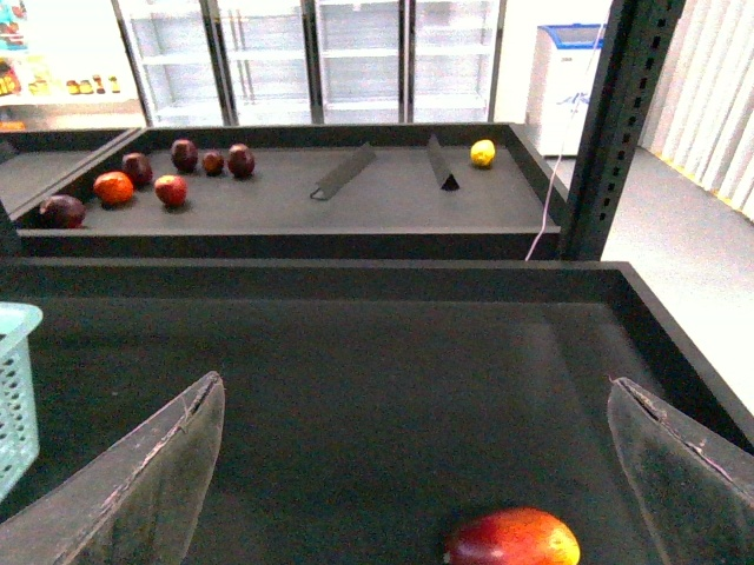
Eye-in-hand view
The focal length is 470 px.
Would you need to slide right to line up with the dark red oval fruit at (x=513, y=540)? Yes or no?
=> Yes.
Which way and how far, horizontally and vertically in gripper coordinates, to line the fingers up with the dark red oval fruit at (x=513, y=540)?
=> Right by 10.6 centimeters, down by 31.3 centimeters.
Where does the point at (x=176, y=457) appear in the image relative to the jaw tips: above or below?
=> Below.
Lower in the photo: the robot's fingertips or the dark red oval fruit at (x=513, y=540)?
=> The dark red oval fruit at (x=513, y=540).
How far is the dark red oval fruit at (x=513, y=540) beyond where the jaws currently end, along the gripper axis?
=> 15.8 centimeters.
